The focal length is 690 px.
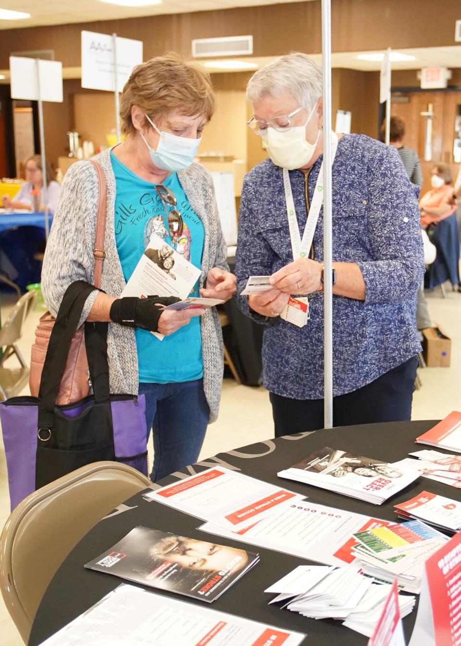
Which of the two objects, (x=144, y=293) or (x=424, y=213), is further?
(x=424, y=213)

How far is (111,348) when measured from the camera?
1.80 meters

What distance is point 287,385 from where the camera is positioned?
189 cm

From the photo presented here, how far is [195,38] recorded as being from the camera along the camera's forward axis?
9148 mm

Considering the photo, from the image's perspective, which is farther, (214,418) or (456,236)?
(456,236)

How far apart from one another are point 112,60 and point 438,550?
4325mm

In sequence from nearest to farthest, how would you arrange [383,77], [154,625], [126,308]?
[154,625], [126,308], [383,77]

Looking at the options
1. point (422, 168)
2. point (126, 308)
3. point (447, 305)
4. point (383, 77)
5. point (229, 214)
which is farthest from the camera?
point (422, 168)

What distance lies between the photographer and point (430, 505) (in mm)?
1221

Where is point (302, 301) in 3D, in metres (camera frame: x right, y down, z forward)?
(0.19, -0.06, 1.80)

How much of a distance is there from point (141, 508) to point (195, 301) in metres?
0.57

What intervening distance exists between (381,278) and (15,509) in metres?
0.99

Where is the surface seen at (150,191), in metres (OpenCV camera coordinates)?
(-0.21, -0.35, 1.84)

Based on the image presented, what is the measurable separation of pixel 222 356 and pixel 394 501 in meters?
0.84

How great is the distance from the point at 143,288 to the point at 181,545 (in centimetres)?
83

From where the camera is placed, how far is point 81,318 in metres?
1.74

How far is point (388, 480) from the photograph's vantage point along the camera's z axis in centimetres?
132

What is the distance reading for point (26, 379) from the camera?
3.33m

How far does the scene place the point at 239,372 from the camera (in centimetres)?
476

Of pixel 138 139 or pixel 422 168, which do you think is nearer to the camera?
pixel 138 139

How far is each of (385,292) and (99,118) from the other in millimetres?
11620

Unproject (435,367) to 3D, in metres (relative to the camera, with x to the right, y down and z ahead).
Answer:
(1.52, 0.33, 5.16)

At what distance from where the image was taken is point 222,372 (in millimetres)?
1979
